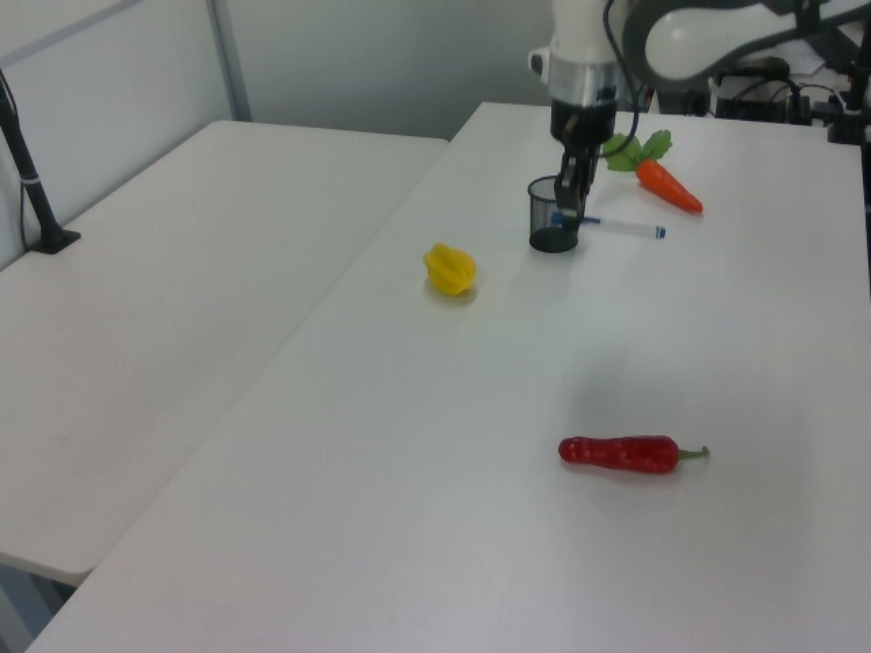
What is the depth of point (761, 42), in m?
0.77
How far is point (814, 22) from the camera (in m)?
0.75
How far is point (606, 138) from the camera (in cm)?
95.5
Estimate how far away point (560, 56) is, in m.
0.90
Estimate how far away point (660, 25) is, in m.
0.76
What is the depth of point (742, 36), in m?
0.76
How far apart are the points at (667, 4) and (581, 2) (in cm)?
11.2
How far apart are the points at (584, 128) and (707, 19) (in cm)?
20.7
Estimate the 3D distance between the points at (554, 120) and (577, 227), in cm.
15.1
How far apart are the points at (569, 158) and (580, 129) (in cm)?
3.9
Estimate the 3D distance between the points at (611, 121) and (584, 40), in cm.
11.2
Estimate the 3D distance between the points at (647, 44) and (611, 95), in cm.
12.6
